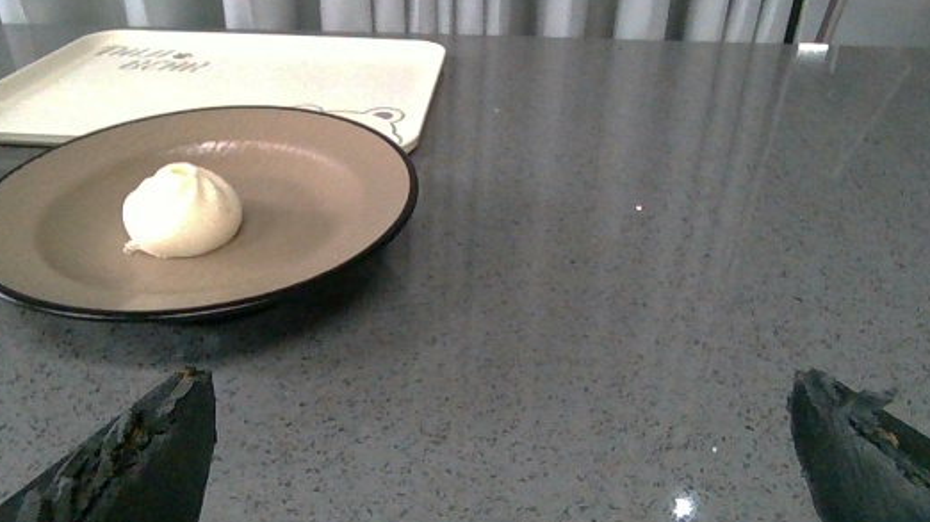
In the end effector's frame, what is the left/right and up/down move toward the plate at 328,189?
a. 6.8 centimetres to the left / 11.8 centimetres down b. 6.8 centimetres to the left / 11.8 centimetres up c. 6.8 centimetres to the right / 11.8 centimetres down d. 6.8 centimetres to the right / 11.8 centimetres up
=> a
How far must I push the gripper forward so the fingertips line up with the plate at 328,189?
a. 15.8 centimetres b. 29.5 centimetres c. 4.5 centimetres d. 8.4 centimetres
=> b
